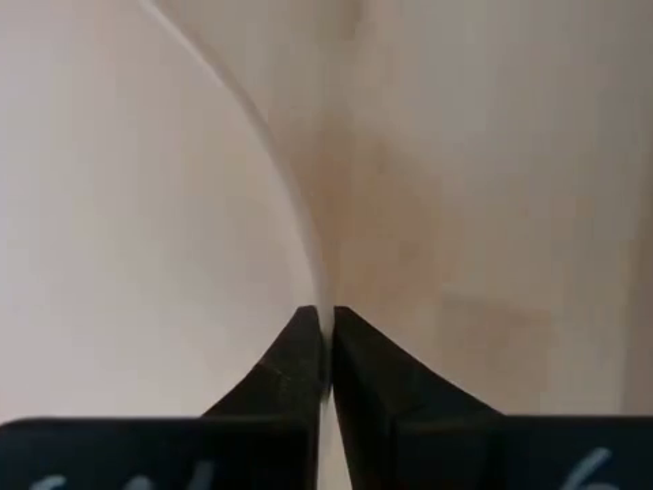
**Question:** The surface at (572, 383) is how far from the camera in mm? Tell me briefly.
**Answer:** 182 mm from the camera.

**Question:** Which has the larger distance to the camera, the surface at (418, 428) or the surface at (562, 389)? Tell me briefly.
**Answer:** The surface at (562, 389), I'd say.

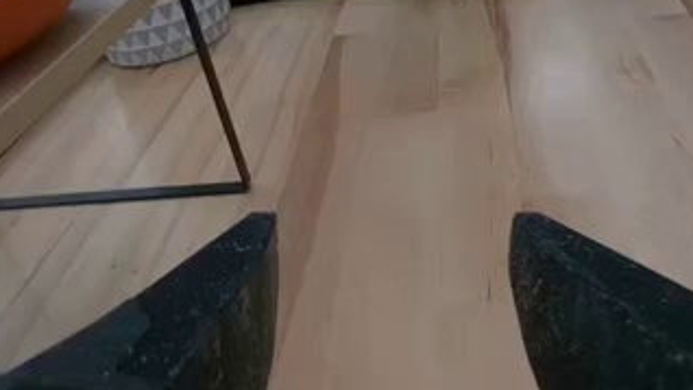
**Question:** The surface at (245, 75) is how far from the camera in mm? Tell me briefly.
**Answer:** 567 mm from the camera.

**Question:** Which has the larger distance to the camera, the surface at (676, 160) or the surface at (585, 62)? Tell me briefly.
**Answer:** The surface at (585, 62), I'd say.

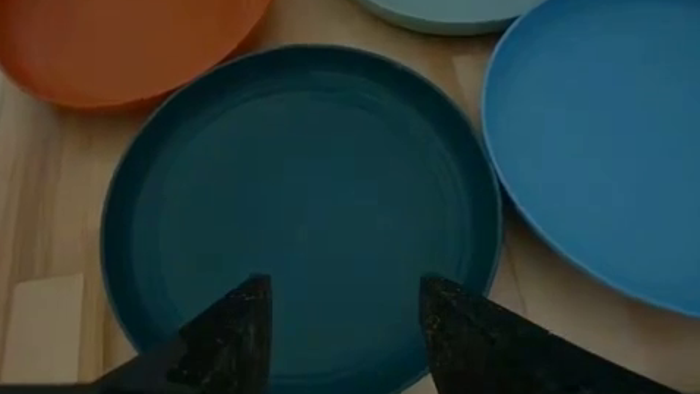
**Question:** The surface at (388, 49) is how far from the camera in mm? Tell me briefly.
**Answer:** 308 mm from the camera.

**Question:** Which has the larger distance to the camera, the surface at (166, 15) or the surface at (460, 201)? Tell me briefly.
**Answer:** The surface at (166, 15), I'd say.

